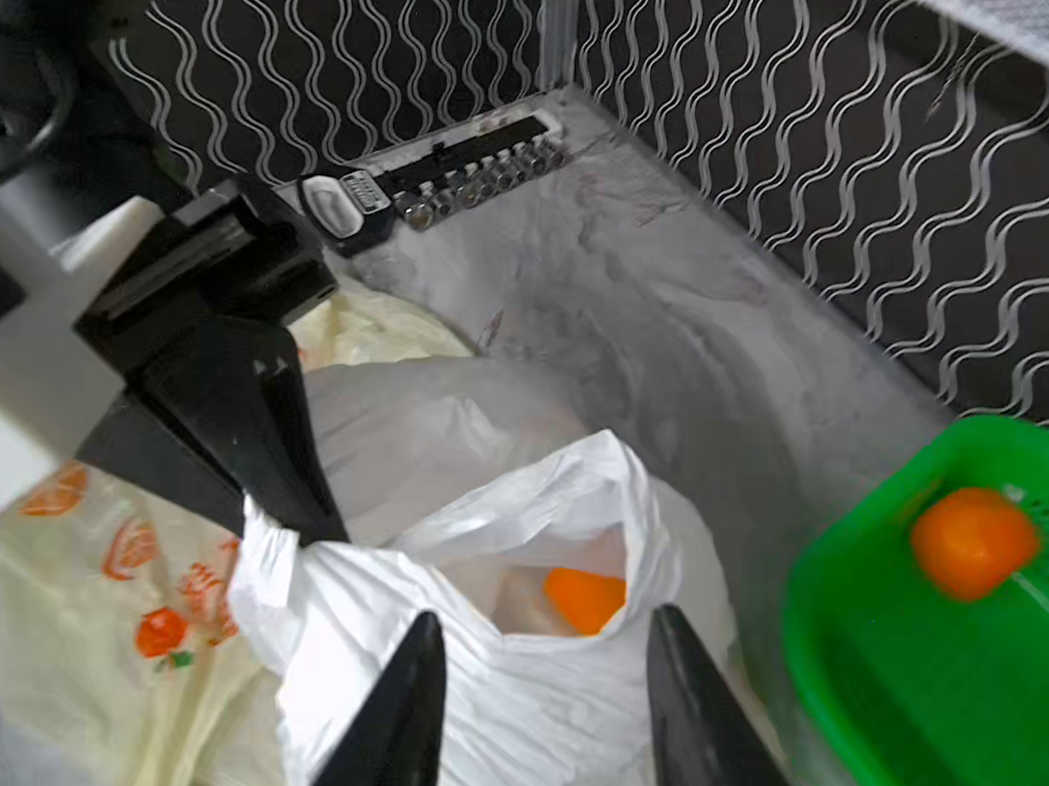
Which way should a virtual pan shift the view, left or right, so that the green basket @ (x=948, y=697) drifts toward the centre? Right
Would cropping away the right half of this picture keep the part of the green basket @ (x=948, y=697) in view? No
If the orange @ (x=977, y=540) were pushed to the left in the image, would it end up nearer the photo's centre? Yes
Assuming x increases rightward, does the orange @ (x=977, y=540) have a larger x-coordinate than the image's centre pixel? Yes
